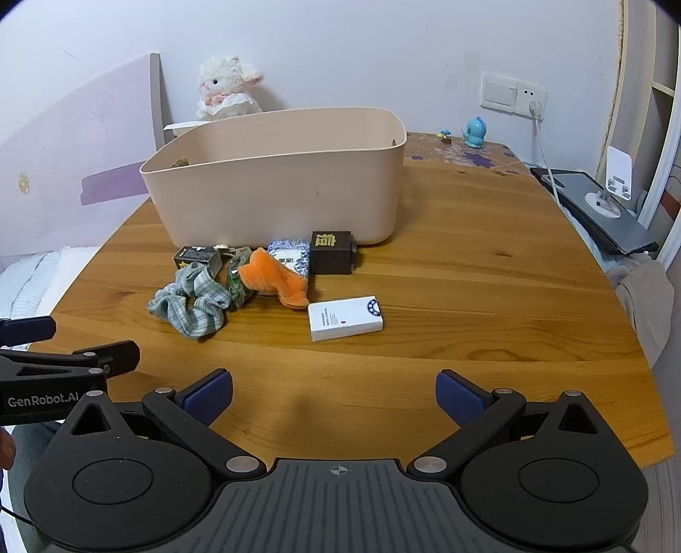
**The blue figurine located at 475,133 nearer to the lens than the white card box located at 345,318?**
No.

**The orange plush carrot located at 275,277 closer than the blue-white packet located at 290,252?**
Yes.

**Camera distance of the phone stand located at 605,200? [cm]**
Roughly 51.0 cm from the viewpoint.

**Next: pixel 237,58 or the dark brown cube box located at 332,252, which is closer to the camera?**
That would be the dark brown cube box located at 332,252.

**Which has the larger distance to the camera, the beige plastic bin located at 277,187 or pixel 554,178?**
Pixel 554,178 is the more distant one.

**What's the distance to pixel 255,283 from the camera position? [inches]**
I'd say 9.5 in.

